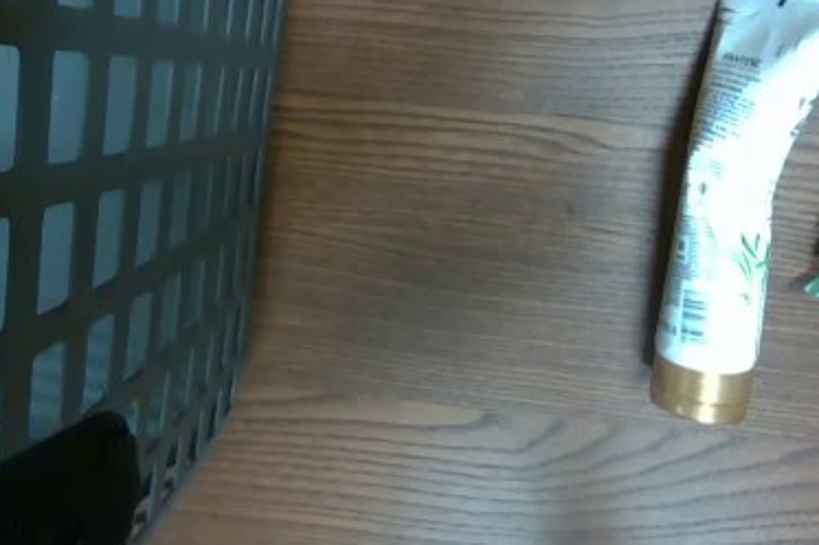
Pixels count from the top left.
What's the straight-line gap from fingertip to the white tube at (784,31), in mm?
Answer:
269mm.
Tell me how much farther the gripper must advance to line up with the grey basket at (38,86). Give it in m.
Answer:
0.078m.
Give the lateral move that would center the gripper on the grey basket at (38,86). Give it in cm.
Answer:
10.0cm to the left.
